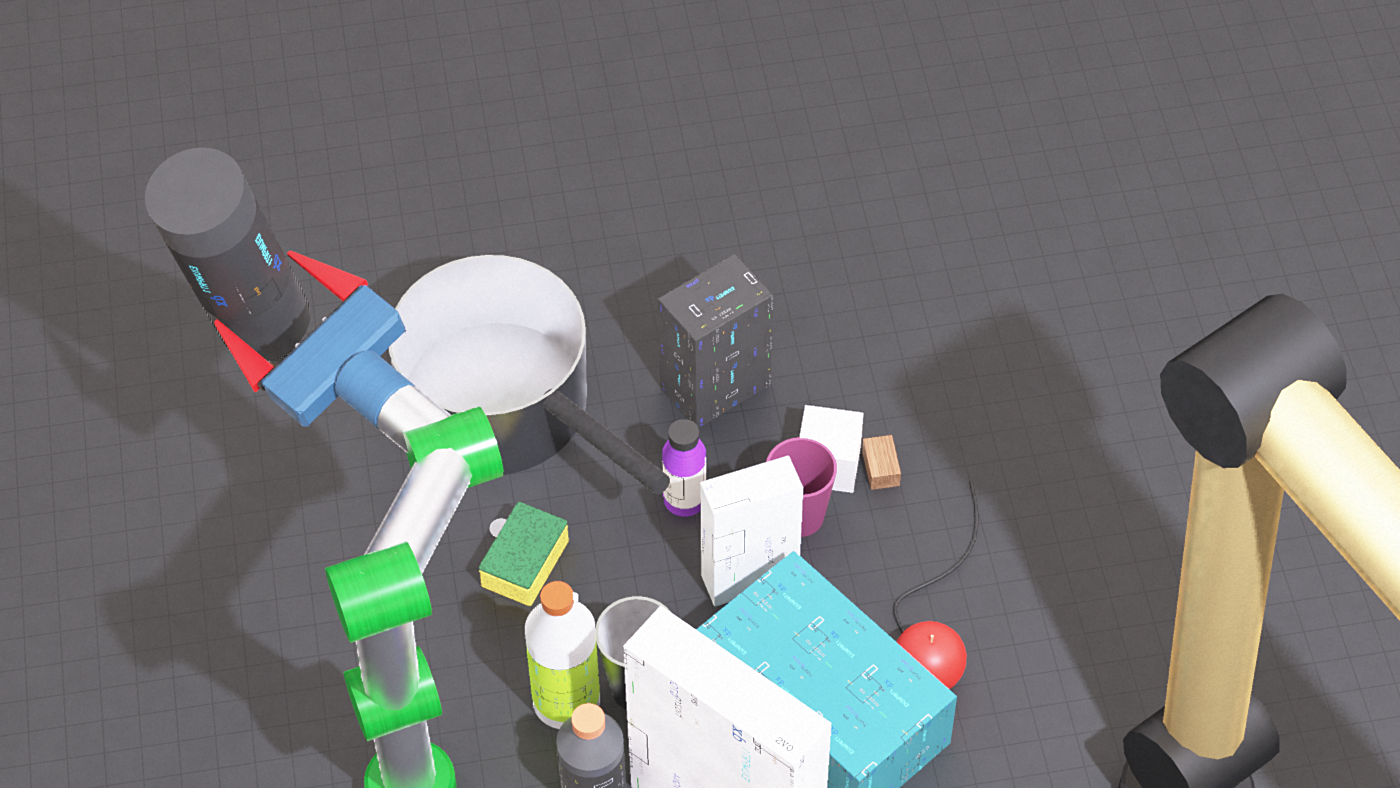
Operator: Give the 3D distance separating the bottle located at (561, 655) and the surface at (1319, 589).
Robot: About 0.77 m apart.
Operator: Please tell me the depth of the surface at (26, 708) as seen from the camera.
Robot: Close to 2.79 m.
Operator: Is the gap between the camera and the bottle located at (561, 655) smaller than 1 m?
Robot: no
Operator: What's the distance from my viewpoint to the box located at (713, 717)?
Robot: Roughly 2.50 m from the viewpoint.
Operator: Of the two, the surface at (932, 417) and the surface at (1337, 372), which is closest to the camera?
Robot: The closer one is the surface at (1337, 372).
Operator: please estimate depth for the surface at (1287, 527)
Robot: About 2.90 m from the camera.
